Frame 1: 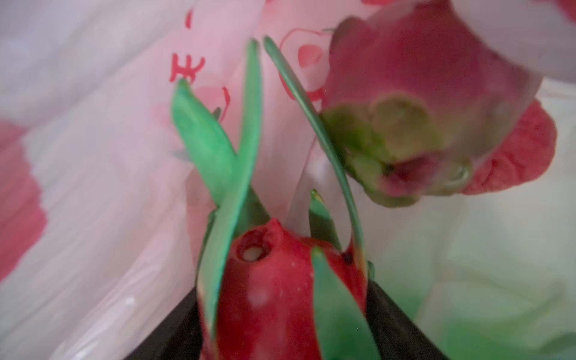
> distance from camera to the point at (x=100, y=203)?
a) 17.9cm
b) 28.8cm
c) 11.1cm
c)
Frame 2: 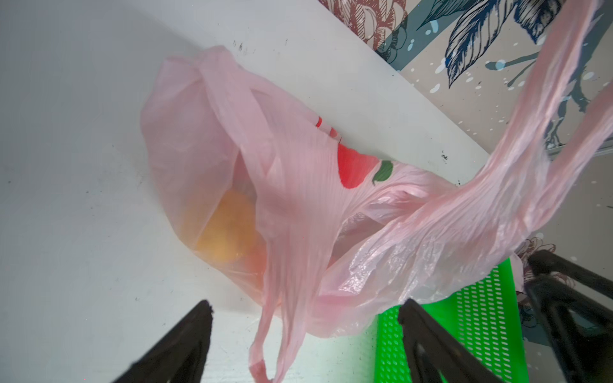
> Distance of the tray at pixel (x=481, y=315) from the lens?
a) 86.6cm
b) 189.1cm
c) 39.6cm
c)
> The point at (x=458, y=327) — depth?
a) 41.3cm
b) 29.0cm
a)
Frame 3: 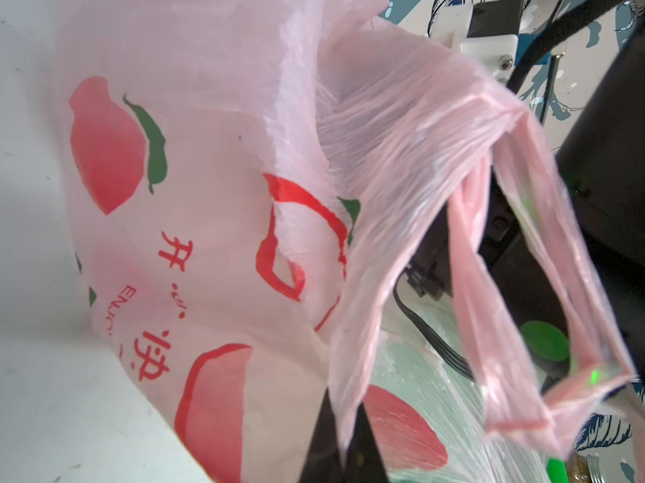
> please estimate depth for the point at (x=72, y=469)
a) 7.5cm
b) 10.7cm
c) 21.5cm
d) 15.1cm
d)
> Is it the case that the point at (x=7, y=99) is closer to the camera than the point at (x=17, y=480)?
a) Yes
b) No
b)
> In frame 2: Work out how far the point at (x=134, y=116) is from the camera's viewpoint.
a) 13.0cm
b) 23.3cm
b)
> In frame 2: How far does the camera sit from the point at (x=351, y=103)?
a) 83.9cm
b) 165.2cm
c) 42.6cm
c)
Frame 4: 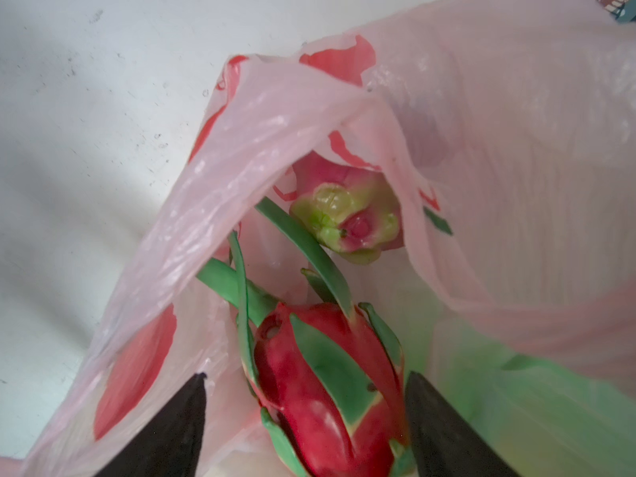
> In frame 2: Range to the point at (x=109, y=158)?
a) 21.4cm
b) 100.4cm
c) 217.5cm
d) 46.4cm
a)
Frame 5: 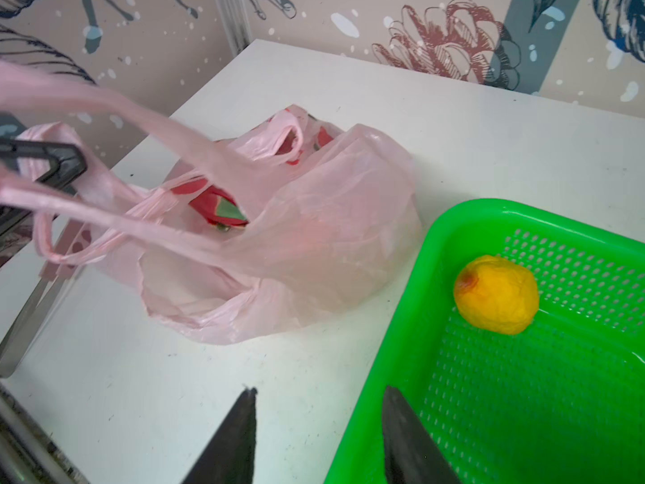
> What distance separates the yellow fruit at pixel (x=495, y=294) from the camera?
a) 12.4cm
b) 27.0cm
b)
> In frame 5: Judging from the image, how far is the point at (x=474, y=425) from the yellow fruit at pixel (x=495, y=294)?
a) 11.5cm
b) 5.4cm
a)
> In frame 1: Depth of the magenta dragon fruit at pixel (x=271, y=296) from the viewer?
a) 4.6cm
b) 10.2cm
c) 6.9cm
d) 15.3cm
c)
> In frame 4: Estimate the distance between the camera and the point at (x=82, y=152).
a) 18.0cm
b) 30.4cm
a)
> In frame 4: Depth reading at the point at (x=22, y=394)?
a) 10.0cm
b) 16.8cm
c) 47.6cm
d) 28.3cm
b)
